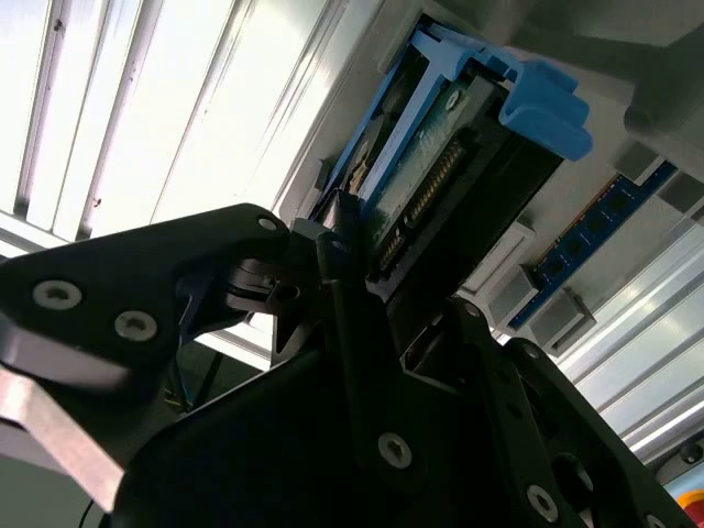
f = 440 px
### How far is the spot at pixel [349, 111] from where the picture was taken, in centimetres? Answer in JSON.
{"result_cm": 23.6}

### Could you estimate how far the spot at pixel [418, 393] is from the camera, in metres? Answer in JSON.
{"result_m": 0.086}

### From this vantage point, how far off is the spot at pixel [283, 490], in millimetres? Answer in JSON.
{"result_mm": 60}

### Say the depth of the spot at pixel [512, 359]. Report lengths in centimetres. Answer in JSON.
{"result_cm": 11.6}

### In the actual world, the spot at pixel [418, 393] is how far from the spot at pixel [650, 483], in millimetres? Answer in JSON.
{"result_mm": 51}

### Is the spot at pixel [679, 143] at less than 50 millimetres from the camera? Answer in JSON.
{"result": false}

